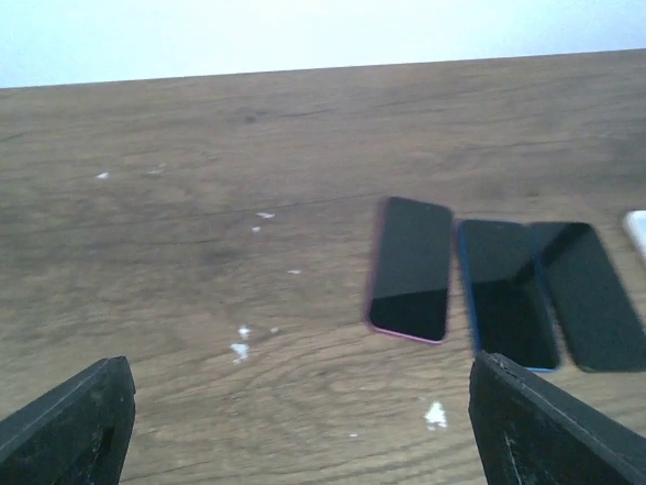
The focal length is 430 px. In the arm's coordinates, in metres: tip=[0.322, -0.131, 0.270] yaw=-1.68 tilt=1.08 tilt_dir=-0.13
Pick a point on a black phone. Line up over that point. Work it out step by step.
Black phone: pixel (605, 339)
Spot straight below the gripper: below the image
Offset right in the image ≈ 0.272 m
Offset up in the image ≈ 0.109 m
Image right, in the arm's axes = (cos(yaw), sin(yaw)) = (cos(-1.68), sin(-1.68)) = (-0.109, -0.994)
Image up, in the arm's axes = (-sin(yaw), cos(yaw)) = (0.994, -0.109)
Move = offset right × image right + offset up × image up = 0.272 × (-0.109, -0.994) + 0.109 × (0.994, -0.109) = (0.079, -0.282) m
Target = tip + move = (0.322, -0.131) + (0.079, -0.282) = (0.401, -0.413) m
Length of the move = √(0.079² + (-0.282)²) = 0.293 m
Lined up already (within 0.02 m)? 0.293 ≥ 0.02, so no
